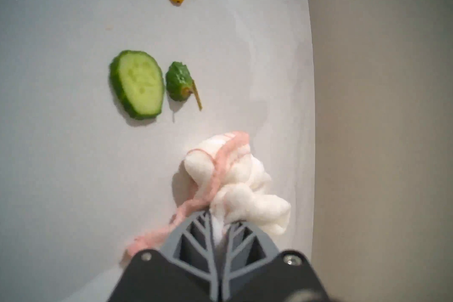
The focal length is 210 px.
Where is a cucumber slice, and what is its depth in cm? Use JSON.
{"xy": [136, 76], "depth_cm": 8.6}
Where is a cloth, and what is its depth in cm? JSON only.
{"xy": [232, 181], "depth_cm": 11.0}
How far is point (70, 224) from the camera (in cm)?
6.6
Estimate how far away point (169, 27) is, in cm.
10.6
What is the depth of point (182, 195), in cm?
11.7
